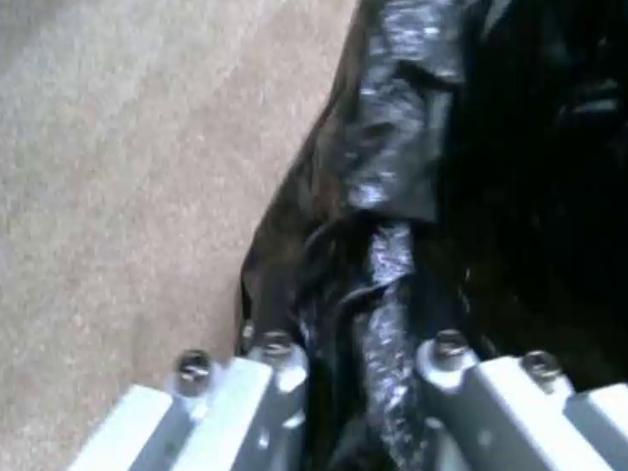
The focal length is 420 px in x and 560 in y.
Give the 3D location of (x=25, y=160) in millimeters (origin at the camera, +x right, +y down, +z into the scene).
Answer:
(-227, -44, 320)

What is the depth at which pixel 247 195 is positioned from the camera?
0.360 m

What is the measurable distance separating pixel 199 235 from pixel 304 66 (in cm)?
16.2

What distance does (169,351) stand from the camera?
0.310 metres

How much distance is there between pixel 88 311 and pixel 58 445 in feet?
0.233

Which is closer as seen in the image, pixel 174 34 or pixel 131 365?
pixel 131 365

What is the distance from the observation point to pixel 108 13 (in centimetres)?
37.0

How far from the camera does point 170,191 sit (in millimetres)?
344

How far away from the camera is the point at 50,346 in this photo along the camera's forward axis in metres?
0.291

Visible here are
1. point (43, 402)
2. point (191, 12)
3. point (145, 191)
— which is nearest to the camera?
point (43, 402)

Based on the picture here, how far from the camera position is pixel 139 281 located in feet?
1.043

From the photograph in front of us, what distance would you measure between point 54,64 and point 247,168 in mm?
174

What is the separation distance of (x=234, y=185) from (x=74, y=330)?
0.490 ft

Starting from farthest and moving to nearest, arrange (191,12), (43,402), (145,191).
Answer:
(191,12) → (145,191) → (43,402)

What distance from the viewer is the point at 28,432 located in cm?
27.3

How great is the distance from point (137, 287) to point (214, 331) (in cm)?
6.4

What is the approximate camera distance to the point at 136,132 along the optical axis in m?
0.348

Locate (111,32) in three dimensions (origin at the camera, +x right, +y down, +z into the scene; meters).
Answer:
(-0.180, -0.135, 0.366)

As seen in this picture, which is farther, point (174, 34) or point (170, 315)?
point (174, 34)

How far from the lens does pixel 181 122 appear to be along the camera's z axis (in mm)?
361

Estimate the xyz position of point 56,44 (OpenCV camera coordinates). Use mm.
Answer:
(-220, -123, 351)

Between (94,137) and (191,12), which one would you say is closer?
(94,137)

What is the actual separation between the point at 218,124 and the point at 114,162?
0.294 feet
